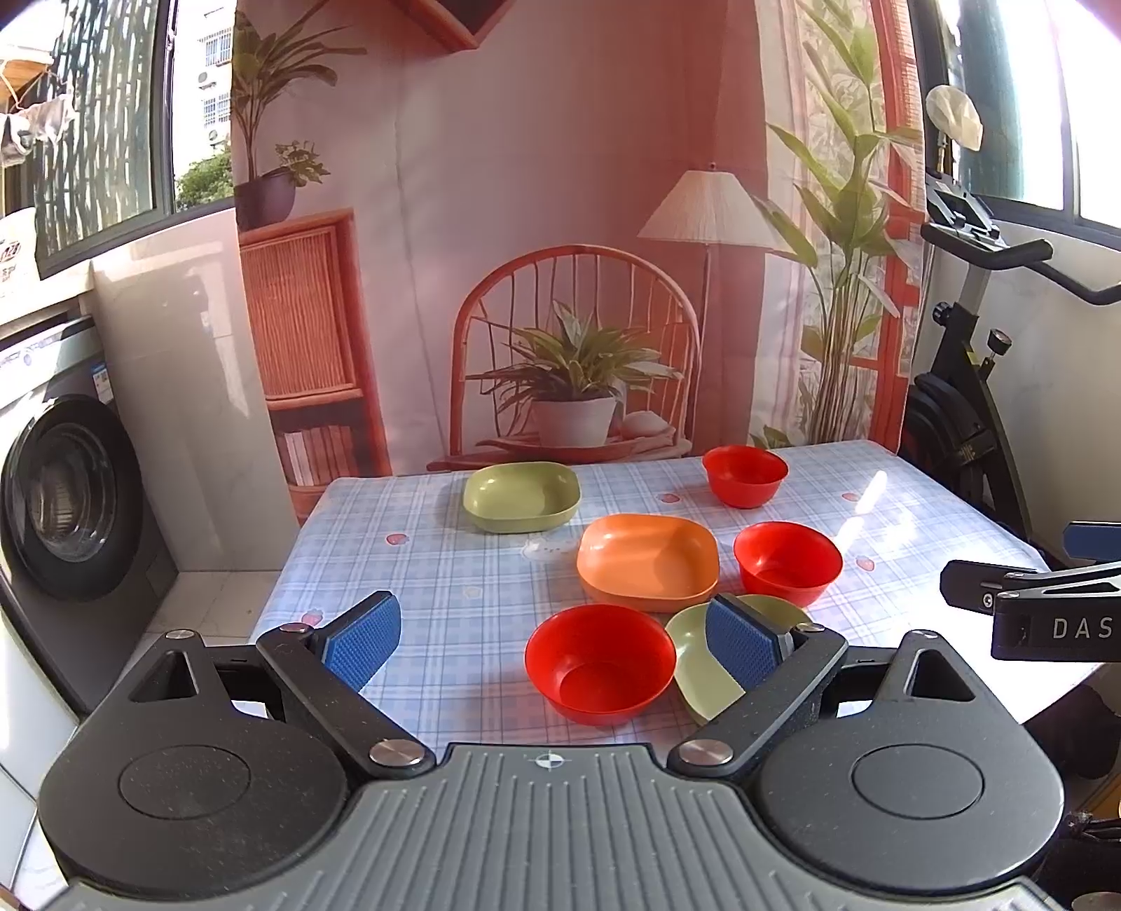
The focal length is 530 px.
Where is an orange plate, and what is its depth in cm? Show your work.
Pixel: (659, 564)
Endpoints: (576, 559), (718, 566)
Apparent size = √((718 - 576)² + (566 - 559)²) = 142 px
True size ≈ 14.9 cm
Distance from the camera = focal length · true size / apparent size = 530 · 14.9 / 142 = 55.6 cm
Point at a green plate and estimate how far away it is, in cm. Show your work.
Pixel: (516, 497)
Endpoints: (463, 497), (580, 497)
Apparent size = 580 - 463 = 117 px
True size ≈ 15.1 cm
Distance from the camera = focal length · true size / apparent size = 530 · 15.1 / 117 = 68.4 cm
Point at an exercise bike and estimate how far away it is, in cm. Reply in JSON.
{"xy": [955, 438], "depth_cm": 87.4}
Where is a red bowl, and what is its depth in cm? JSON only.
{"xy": [601, 662], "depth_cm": 43.3}
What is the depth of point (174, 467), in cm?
121.0
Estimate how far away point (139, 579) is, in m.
1.106
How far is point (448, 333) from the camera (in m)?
0.790
